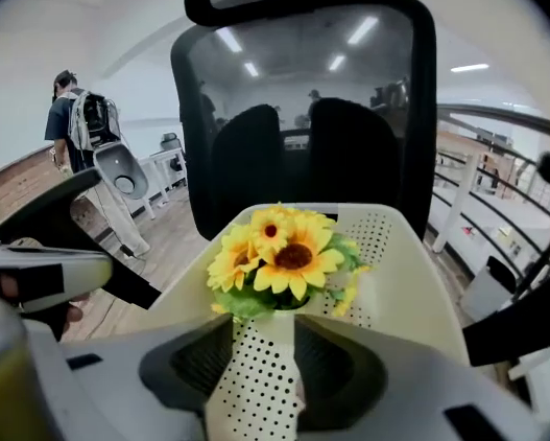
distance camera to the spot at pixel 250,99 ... 9.2 inches
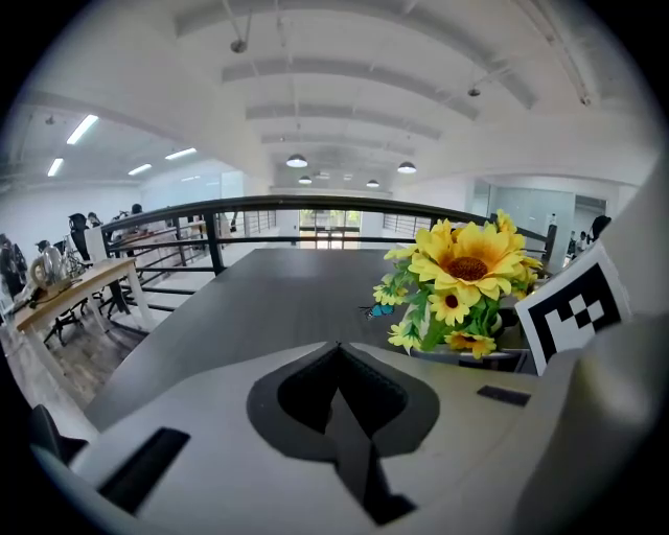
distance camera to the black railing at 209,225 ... 29.4 inches
